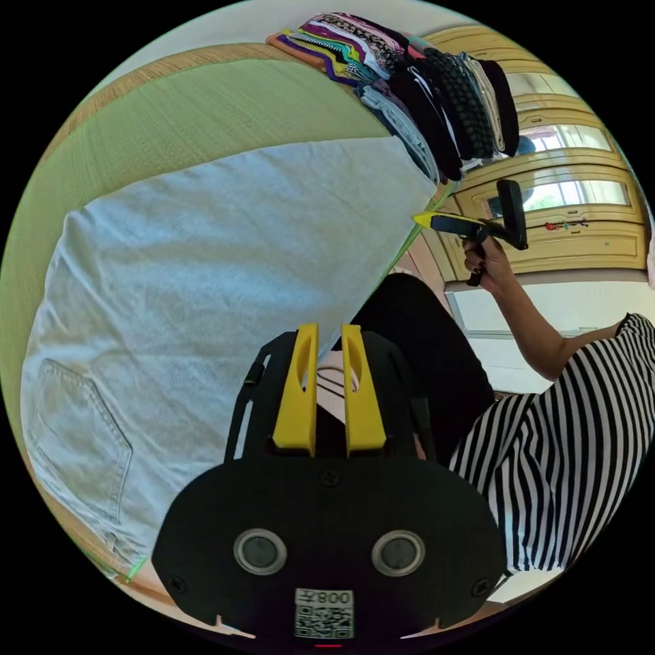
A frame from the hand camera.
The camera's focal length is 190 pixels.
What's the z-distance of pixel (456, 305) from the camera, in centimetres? 170.7
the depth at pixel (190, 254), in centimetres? 17.5
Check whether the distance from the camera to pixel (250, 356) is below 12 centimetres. No.
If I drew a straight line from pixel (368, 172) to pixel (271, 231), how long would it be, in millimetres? 272
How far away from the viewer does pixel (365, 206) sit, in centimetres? 30.5
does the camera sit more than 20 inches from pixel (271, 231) No.
